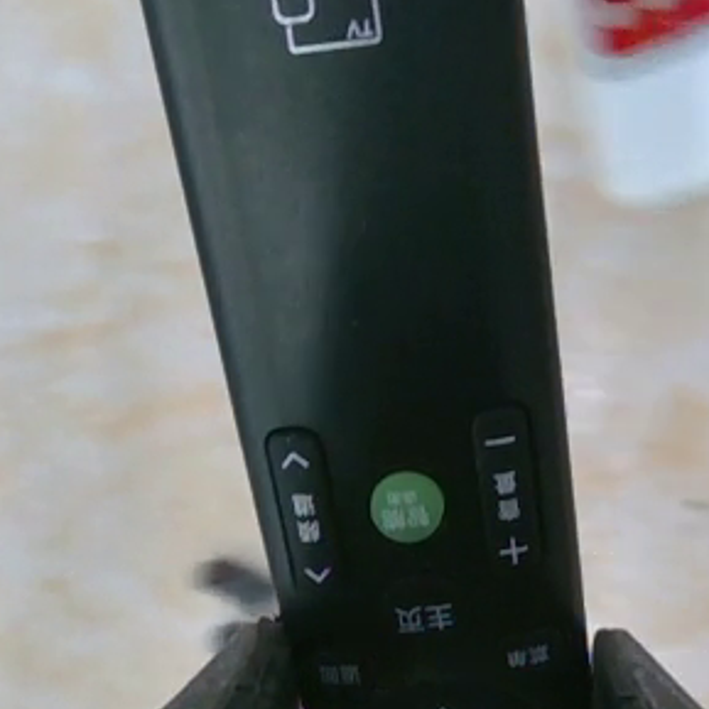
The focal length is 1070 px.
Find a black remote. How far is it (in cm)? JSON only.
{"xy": [334, 18], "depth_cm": 10.7}
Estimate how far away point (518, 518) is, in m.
0.128
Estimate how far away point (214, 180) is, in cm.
11.3
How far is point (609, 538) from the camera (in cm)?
25.4
